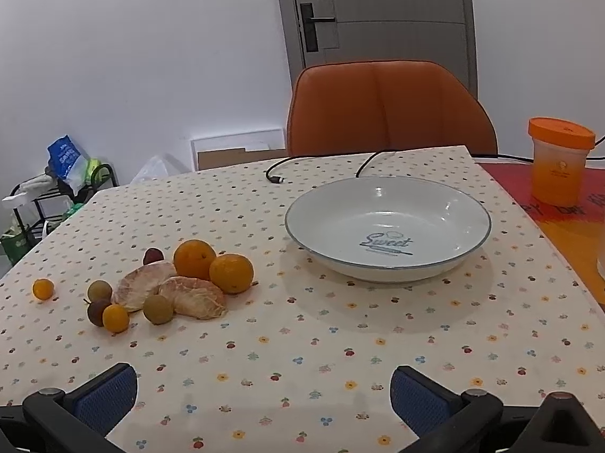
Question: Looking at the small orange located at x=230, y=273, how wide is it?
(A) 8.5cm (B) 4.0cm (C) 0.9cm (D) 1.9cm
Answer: B

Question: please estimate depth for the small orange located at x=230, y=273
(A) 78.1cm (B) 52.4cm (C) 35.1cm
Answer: C

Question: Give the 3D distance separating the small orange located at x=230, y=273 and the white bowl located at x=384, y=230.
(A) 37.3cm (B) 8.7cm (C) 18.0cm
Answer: C

